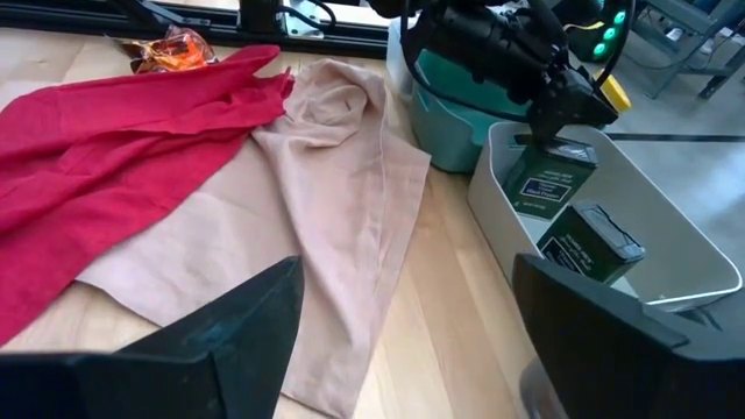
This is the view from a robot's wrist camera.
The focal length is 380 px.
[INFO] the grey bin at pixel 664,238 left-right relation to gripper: right
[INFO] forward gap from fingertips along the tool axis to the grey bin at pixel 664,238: 0.21m
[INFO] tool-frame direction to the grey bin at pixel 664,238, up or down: down
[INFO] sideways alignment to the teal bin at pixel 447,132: right 0.06m
